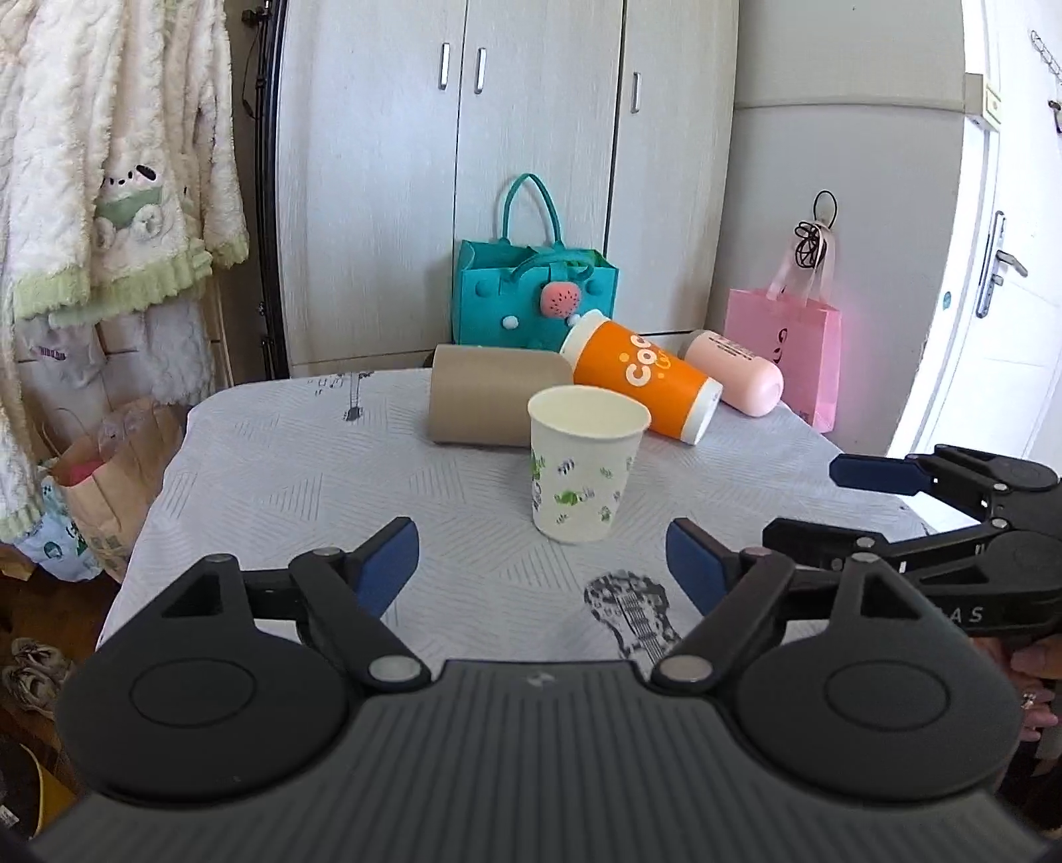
(1) To drag the pink bottle at 750,379 away from the centre of the photo, which way should it be pulled, right or left?
Solution: right
(2) Sliding the pink bottle at 750,379 straight sideways in the image until it meets the paper cup at 584,429, which direction would it travel: right or left?
Solution: left
